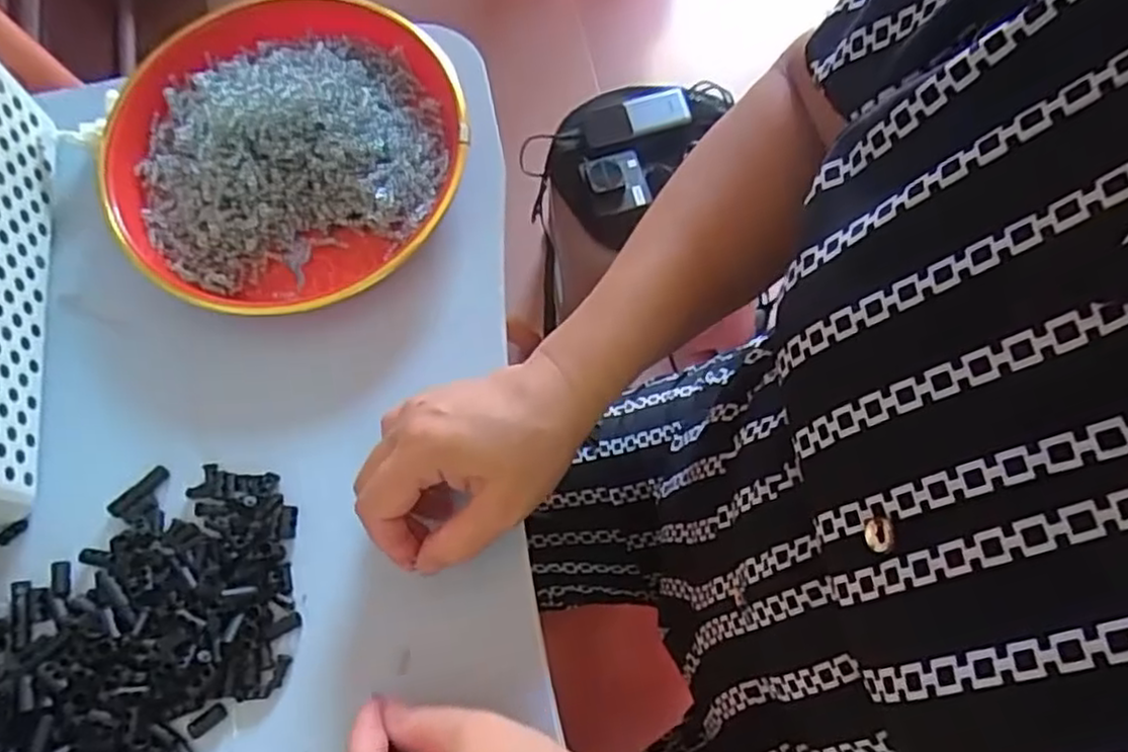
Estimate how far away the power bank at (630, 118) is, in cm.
90.5
